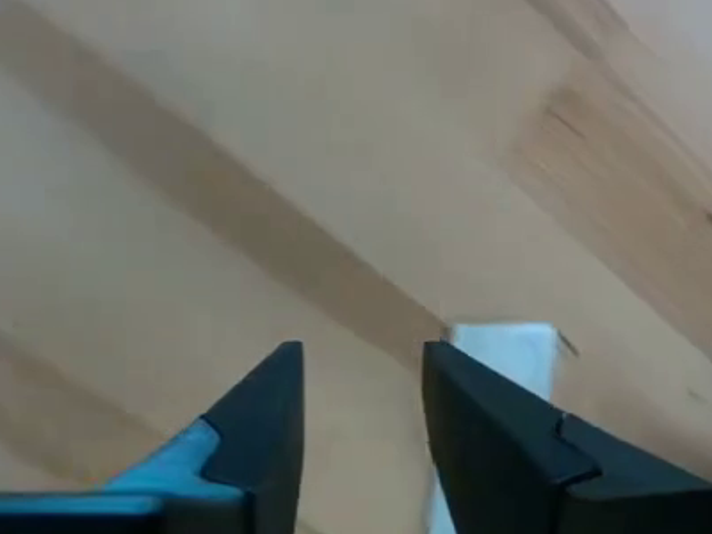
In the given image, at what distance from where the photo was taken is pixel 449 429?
93 mm

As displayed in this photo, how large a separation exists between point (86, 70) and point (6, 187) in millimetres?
36

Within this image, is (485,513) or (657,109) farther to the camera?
(657,109)

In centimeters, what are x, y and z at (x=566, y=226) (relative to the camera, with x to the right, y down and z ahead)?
(6.2, -1.2, 17.5)

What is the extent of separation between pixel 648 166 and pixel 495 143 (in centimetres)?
4.9

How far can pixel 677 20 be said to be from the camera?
0.567 ft

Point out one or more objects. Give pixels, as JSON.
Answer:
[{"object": "white packet", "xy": [504, 358]}]

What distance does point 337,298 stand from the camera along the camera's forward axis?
162mm

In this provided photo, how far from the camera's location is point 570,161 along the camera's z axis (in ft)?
0.564

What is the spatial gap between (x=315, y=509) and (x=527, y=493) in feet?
0.378

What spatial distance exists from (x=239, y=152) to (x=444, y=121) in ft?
0.186

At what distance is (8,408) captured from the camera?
147mm

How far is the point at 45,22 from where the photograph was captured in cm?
13.7

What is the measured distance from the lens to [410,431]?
0.173 meters

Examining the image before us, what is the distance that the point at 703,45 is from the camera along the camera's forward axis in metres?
0.176

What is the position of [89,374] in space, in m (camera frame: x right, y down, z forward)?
(-0.072, 0.029, 0.151)

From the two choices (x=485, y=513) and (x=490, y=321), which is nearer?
(x=485, y=513)

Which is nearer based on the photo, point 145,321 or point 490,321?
point 145,321
